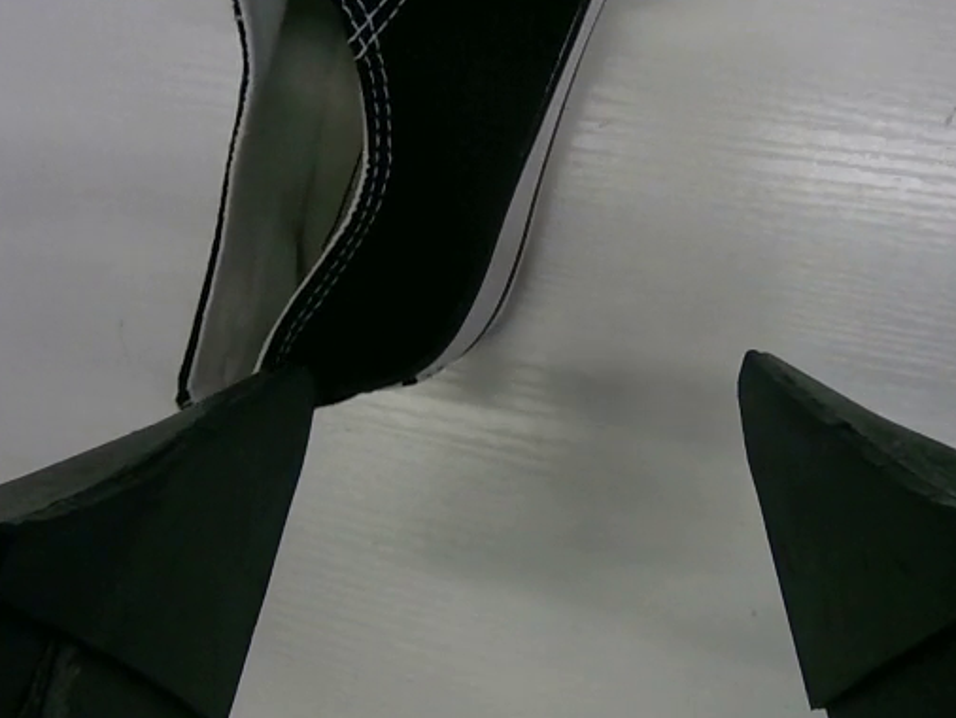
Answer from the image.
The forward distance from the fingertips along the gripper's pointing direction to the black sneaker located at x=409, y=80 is four centimetres.
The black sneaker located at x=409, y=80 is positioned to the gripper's left.
